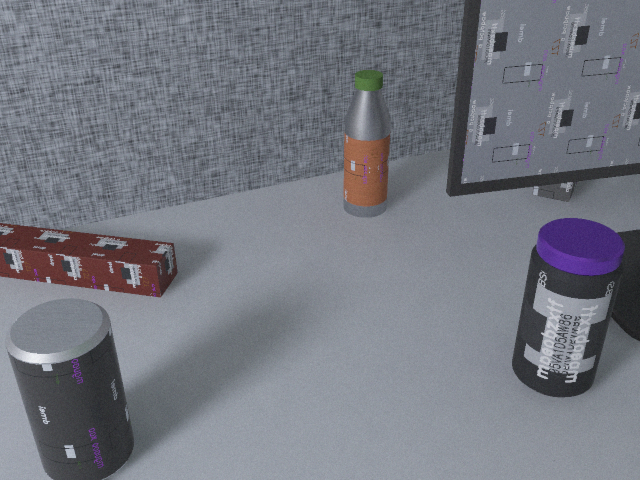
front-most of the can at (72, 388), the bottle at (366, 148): The can
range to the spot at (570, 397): 0.58 metres
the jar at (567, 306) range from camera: 0.53 metres
